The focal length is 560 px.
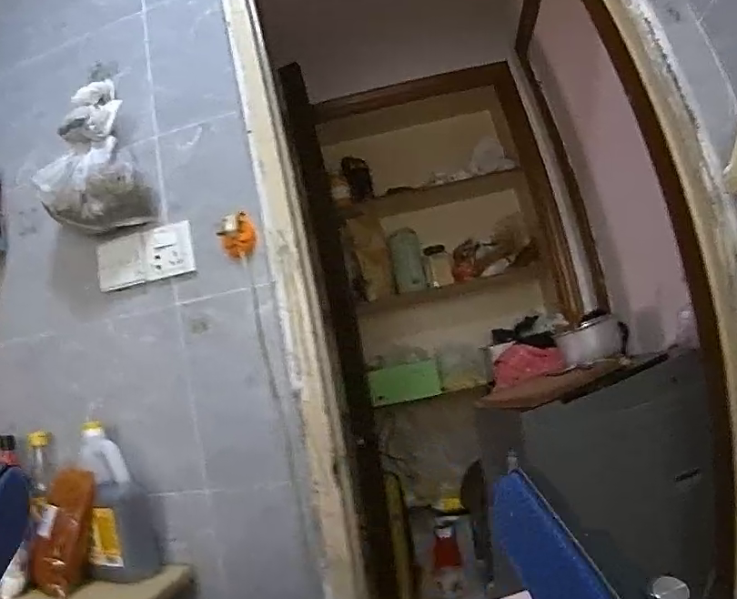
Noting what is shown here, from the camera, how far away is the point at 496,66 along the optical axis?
2.138m

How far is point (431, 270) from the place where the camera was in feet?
7.046

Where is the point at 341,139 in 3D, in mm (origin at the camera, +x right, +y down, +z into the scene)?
(-99, -670, 2295)

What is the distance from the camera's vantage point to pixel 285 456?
2.632 feet

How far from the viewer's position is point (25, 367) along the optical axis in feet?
2.791

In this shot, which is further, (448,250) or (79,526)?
(448,250)

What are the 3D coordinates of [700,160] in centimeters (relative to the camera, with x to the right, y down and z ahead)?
(57.1, -22.6, 80.4)

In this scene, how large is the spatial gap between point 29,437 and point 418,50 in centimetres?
202.7

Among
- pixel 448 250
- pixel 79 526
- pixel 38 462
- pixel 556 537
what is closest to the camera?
pixel 556 537

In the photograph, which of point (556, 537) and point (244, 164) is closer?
point (556, 537)

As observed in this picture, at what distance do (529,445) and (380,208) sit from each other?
130.5cm

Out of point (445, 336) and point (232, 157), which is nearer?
point (232, 157)

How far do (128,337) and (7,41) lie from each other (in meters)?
0.767

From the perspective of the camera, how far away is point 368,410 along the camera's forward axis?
1684mm

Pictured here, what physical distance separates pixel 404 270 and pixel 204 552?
1.494 m

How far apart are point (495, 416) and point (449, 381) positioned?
654 millimetres

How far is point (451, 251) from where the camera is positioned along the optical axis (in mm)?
2186

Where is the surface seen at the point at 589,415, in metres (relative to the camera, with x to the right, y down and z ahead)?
(0.479, 0.240, 1.114)

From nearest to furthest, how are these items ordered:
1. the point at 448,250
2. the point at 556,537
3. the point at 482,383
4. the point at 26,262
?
1. the point at 556,537
2. the point at 26,262
3. the point at 482,383
4. the point at 448,250

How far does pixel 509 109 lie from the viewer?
210.7cm

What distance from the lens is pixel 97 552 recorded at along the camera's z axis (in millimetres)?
696

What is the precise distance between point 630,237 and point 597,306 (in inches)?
16.57

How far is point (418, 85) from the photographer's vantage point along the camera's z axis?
2.174 m
